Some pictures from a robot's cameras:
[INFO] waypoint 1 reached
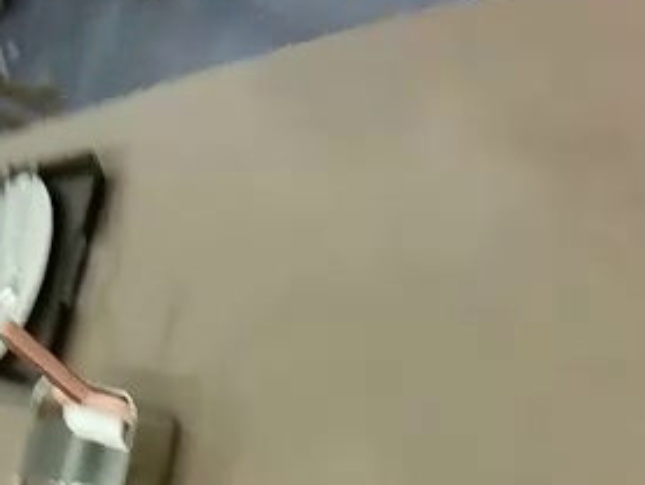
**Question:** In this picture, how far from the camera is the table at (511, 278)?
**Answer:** 546mm

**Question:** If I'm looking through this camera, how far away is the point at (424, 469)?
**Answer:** 539mm

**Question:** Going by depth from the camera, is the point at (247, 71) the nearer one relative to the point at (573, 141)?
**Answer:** No

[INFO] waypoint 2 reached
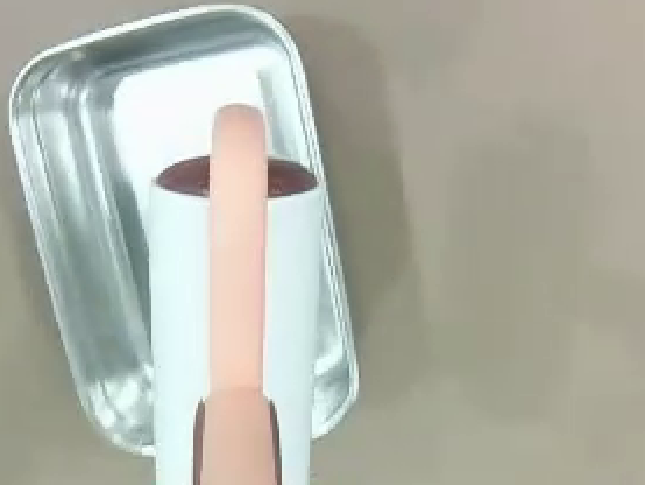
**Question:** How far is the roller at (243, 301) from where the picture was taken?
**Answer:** 179mm

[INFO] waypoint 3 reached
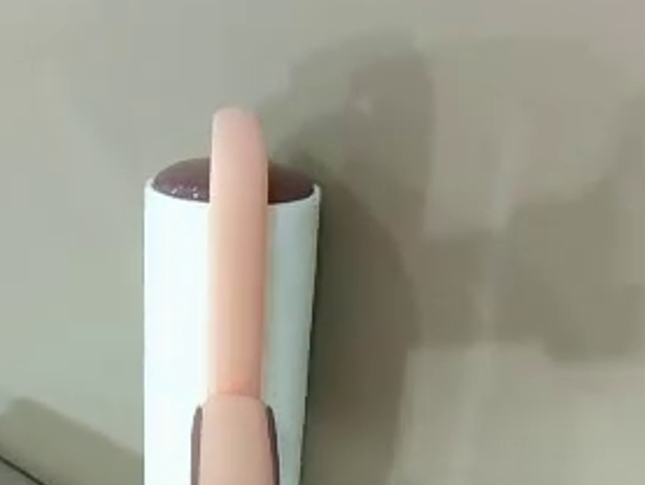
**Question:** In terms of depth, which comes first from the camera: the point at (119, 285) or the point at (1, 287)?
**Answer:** The point at (119, 285)

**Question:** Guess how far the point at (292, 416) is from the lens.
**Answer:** 222mm

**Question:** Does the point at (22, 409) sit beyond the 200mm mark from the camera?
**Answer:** Yes

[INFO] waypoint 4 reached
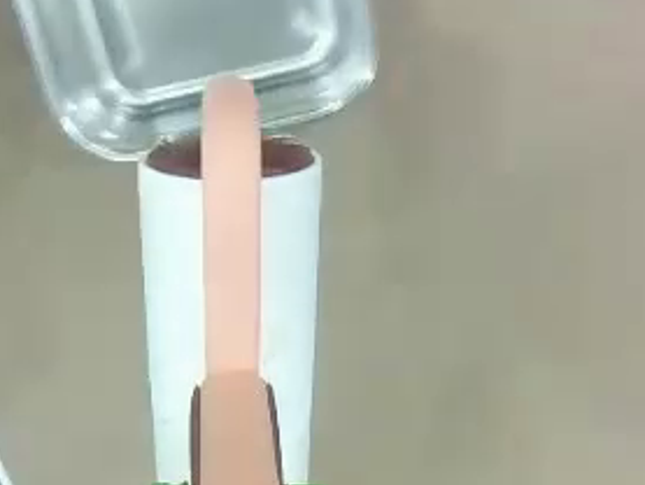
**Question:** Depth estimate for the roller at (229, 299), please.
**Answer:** 177mm

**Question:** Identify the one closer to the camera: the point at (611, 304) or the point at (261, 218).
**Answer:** The point at (261, 218)

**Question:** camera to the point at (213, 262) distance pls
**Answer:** 178mm

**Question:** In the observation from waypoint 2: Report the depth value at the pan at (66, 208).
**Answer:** 376mm

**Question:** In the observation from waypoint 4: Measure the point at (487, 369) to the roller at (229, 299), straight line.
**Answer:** 293mm

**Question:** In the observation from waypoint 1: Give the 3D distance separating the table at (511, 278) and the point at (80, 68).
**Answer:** 3179mm

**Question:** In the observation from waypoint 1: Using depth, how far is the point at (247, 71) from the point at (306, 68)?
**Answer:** 87mm

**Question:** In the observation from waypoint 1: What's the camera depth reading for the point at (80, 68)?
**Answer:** 3419mm

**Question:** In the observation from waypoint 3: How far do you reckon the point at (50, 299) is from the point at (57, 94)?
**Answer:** 82mm

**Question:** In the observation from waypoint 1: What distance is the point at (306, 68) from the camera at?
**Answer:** 767mm

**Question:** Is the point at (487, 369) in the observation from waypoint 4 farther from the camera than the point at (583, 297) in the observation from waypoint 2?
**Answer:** Yes

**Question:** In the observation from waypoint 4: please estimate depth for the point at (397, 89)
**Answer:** 383mm

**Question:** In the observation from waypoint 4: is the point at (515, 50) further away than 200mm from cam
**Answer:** Yes

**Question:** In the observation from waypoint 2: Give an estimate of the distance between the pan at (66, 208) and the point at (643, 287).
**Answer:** 269mm

